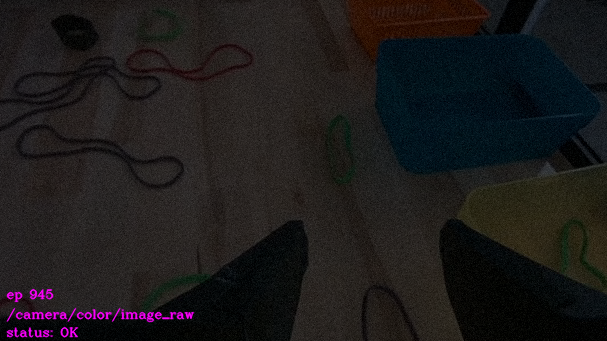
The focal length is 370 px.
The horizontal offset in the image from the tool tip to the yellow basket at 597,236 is 20.6 cm to the right.
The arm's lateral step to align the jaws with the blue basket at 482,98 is 14.6 cm to the right.
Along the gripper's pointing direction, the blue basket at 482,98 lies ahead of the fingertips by 32.9 cm.
